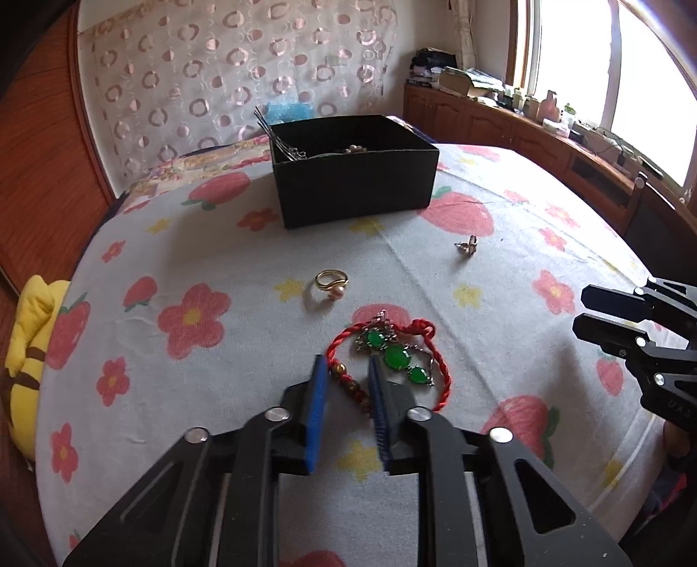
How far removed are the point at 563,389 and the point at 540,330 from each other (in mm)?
43

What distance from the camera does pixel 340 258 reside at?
0.183m

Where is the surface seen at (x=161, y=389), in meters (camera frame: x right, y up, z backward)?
(-0.106, -0.053, -0.119)

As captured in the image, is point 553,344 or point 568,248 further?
point 568,248

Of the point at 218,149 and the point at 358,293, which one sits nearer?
the point at 358,293

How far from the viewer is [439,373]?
128 millimetres

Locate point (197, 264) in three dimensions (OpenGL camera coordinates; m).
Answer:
(-0.116, 0.025, -0.183)

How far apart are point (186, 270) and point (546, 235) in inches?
12.83

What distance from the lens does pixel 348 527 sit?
3.23 inches

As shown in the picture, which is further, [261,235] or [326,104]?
[326,104]

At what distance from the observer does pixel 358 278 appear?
171 millimetres

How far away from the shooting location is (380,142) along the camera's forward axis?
0.268 meters

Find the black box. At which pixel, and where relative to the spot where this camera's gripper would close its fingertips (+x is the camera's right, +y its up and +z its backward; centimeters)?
(353,175), offset (0.4, 12.2, -5.0)

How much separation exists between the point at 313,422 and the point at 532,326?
5.83 inches

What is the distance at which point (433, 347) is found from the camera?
0.445ft

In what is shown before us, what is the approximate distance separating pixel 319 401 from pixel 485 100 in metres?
1.879

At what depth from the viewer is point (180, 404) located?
11.5cm

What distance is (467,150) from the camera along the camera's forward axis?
34.2cm

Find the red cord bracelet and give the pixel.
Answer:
(429, 349)
